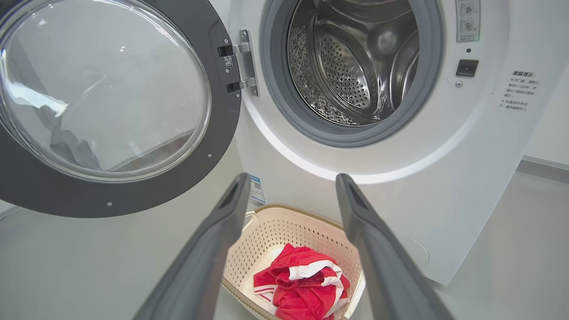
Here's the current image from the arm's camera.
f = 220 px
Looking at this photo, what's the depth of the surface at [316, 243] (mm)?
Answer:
516 millimetres
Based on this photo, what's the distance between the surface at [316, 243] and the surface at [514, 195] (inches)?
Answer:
27.2 inches
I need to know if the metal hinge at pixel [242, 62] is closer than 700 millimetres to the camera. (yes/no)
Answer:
yes
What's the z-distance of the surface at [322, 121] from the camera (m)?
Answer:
0.494 metres
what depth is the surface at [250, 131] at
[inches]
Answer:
21.7 inches
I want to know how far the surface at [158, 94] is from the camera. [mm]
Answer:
354 millimetres
